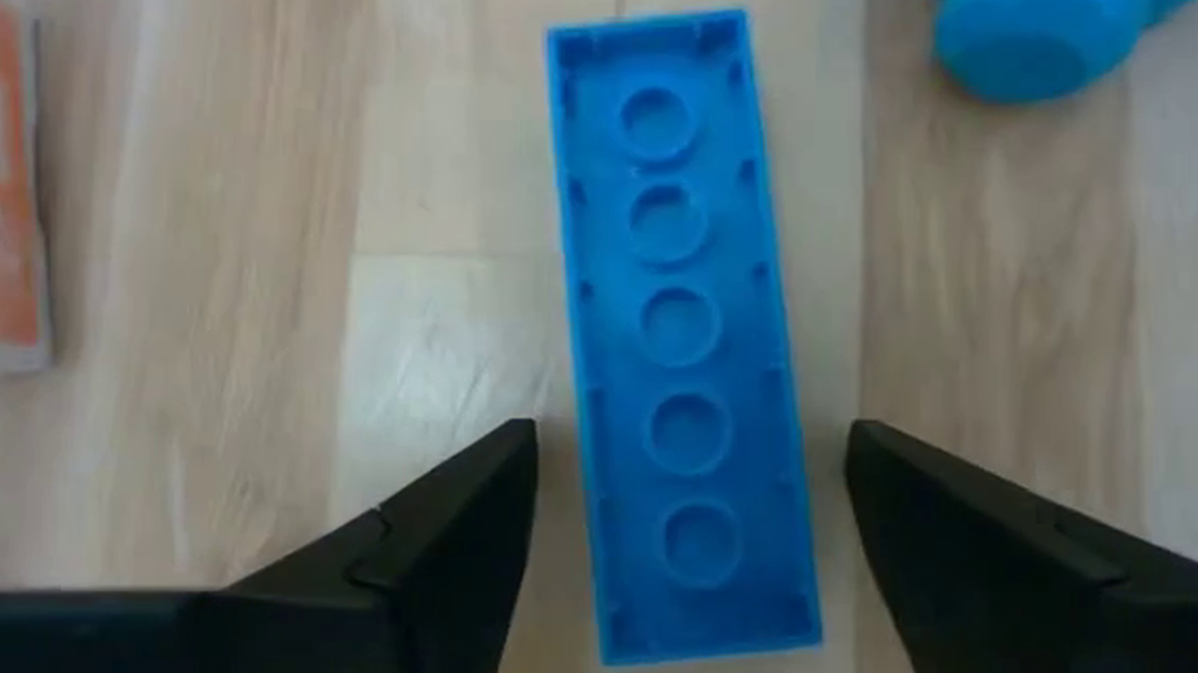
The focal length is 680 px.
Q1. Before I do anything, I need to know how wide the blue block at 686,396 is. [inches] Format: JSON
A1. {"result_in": 1.2}

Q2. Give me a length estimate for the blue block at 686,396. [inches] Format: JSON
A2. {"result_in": 3.7}

